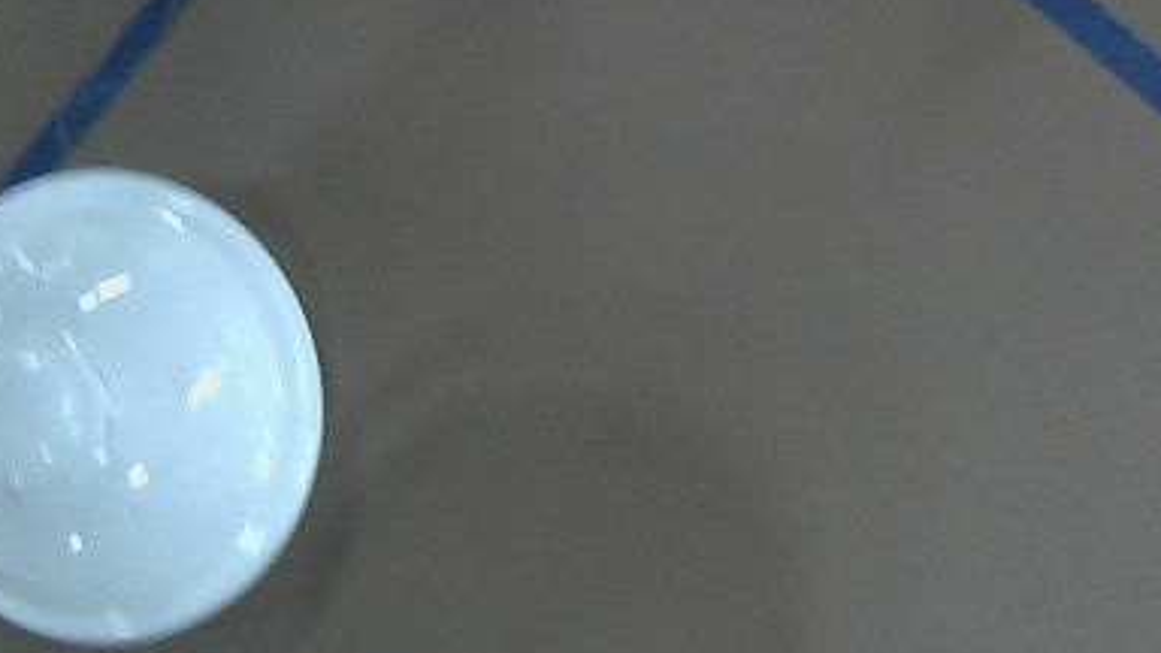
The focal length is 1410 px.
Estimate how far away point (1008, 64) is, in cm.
33.9
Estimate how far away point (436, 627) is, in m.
0.346
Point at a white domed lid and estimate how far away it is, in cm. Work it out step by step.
Location: (101, 500)
Opposite edges: (104, 170), (104, 642)
Size in pixels = 642 - 170 = 472 px
Real size ≈ 11.3 cm
Depth = focal length · real size / size in pixels = 1410 · 11.3 / 472 = 33.8 cm
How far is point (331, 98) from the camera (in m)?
0.358
